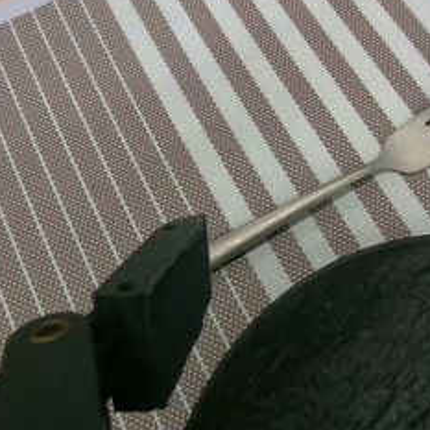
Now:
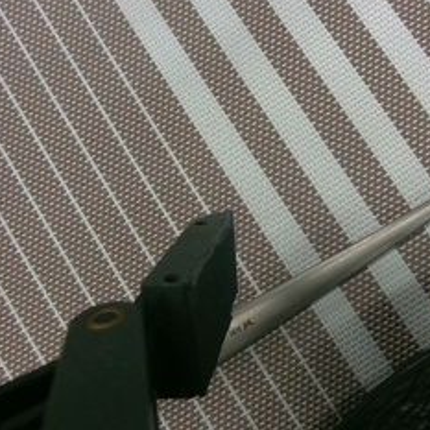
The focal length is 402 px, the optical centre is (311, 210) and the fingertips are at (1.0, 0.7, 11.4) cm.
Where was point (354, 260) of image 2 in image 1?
[278, 220]
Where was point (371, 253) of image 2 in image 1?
[291, 216]
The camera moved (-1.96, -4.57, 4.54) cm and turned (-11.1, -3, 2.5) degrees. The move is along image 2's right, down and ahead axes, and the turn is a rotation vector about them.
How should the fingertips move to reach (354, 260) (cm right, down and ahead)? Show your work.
Match in image 1: (278, 220)
Lens distortion: small
Without the rotation = (278, 220) rotated by (11.1, 3, -2.5) degrees = (298, 143)
Shift in y = 143 - 260 = -117 px
Pixels from centre = 143 - 210 = -67 px
Depth = (focal length * move down - pixels from centre * move ahead) / shift = (402 * (-4.57) - (-67) * 4.54) / (-117) = (-1837.14 - (-304.18)) / (-117) = -1532.96 / (-117) = 13.1 cm
Right of the camera = (x - centre x) * depth / focal length = (354 - 311) * 13.1 / 402 = 1.4 cm
Down from the camera = (y - centre y) * depth / focal length = (260 - 210) * 13.1 / 402 = 1.6 cm
Offset = (right, down, depth) - fingertips = (1.4, 1.6, 13.1) - (1.0, 0.7, 11.4) = (0.4, 0.9, 1.7) cm
Is that point where the fingertips would close? maybe
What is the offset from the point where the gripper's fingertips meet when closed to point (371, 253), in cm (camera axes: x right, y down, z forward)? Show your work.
Match in image 1: (291, 216)
Lens distortion: small
Without the rotation = (291, 216) rotated by (11.1, 3, -2.5) degrees = (311, 138)
Shift in y = 138 - 253 = -115 px
Pixels from centre = 138 - 210 = -72 px
Depth = (focal length * move down - pixels from centre * move ahead) / shift = (402 * (-4.57) - (-72) * 4.54) / (-115) = (-1837.14 - (-326.88)) / (-115) = -1510.26 / (-115) = 13.1 cm
Right of the camera = (x - centre x) * depth / focal length = (371 - 311) * 13.1 / 402 = 2.0 cm
Down from the camera = (y - centre y) * depth / focal length = (253 - 210) * 13.1 / 402 = 1.4 cm
Offset = (right, down, depth) - fingertips = (2.0, 1.4, 13.1) - (1.0, 0.7, 11.4) = (1.0, 0.7, 1.7) cm
Is that point where the fingertips would close? maybe
